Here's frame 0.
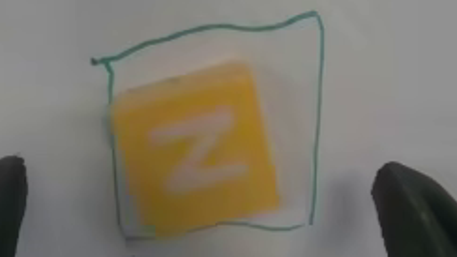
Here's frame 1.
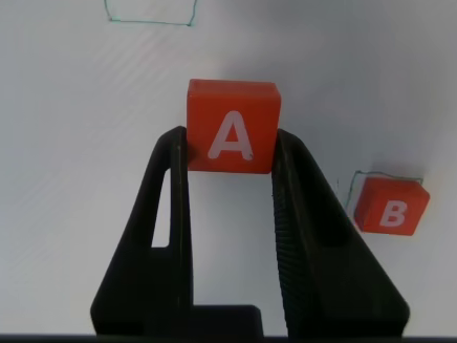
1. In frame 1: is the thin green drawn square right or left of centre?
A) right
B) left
B) left
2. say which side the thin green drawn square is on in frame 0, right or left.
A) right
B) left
B) left
